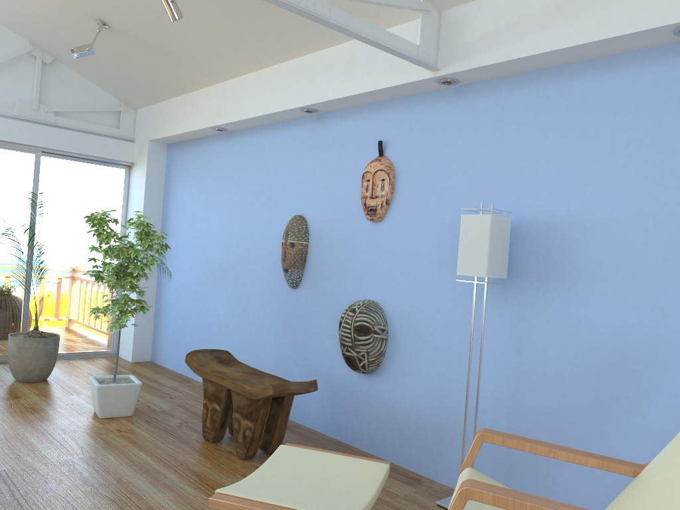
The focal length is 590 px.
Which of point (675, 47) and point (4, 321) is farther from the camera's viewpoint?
point (4, 321)

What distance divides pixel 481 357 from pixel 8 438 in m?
2.72

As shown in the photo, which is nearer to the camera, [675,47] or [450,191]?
[675,47]

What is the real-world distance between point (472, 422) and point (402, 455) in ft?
1.82

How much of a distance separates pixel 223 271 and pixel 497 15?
10.1 feet

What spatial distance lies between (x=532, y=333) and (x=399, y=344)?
0.88 meters

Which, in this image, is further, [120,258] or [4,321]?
[4,321]

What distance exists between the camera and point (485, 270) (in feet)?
9.19

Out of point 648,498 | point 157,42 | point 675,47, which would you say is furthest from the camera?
point 157,42

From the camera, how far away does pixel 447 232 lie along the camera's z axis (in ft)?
10.8

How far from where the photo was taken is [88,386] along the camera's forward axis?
186 inches

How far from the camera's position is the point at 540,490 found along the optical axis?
2.80m

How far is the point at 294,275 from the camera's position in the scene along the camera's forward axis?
4.21 metres

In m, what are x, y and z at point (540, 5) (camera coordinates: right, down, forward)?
(0.93, -1.15, 2.73)

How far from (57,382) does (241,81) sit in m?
2.85

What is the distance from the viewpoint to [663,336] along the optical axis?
244 centimetres

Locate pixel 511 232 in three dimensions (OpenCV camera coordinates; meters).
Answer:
(0.87, -0.12, 2.99)

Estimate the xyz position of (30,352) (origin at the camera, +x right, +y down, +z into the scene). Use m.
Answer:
(-2.45, 0.77, 4.65)

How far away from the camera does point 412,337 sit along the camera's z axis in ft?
11.3

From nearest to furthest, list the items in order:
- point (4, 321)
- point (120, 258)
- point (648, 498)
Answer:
point (648, 498), point (120, 258), point (4, 321)

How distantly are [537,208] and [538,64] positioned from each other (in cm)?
70

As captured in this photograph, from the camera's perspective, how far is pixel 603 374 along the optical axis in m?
2.61

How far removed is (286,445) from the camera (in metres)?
2.38
